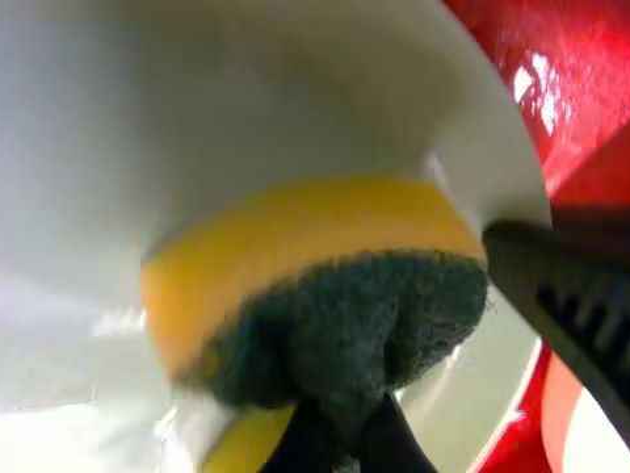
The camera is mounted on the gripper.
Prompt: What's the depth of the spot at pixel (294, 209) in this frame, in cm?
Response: 8.1

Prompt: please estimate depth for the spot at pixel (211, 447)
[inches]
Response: 4.1

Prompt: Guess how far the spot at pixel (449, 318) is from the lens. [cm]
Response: 8.1

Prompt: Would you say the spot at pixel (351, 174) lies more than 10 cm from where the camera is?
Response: No.

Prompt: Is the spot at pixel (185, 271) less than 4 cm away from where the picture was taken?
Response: No.

